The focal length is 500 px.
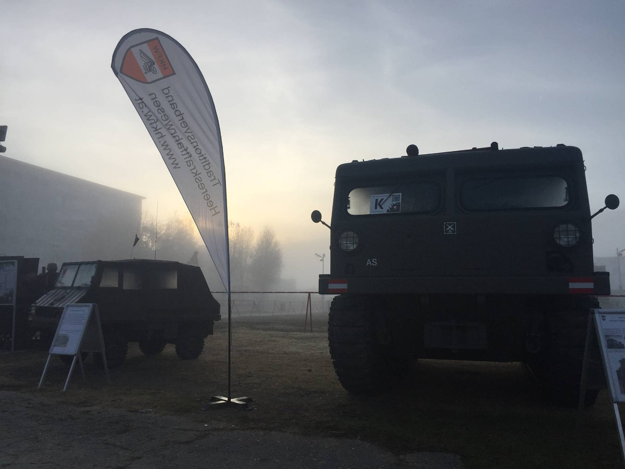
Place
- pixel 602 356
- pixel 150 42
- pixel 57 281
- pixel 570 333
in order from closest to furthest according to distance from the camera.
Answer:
pixel 602 356 < pixel 570 333 < pixel 150 42 < pixel 57 281

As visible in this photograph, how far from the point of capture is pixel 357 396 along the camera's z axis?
649 centimetres

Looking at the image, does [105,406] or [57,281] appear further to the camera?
[57,281]

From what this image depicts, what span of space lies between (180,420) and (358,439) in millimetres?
1986

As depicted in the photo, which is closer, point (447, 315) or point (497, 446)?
point (497, 446)

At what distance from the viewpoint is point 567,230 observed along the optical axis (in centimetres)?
533

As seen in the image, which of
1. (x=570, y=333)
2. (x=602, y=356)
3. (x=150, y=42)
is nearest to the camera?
(x=602, y=356)

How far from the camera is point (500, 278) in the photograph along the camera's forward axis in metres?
5.31

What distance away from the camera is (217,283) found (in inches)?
2601

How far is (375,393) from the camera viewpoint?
6480 millimetres

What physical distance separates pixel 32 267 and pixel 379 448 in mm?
10511

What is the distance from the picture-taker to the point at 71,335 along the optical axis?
7.41 metres

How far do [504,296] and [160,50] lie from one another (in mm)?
5227

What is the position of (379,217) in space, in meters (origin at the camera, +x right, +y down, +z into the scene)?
(0.82, -0.21, 6.09)

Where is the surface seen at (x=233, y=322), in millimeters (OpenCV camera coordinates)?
(-3506, 3874, 21875)

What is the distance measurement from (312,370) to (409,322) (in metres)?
3.21

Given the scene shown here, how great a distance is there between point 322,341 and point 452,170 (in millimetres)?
9086

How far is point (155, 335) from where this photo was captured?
370 inches

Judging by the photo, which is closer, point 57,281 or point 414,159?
point 414,159

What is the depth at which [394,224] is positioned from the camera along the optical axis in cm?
593

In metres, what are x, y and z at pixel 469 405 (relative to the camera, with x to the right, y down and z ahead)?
(1.92, 2.08, 6.04)

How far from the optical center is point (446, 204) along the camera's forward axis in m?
5.84

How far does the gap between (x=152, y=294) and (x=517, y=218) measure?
6.73 metres
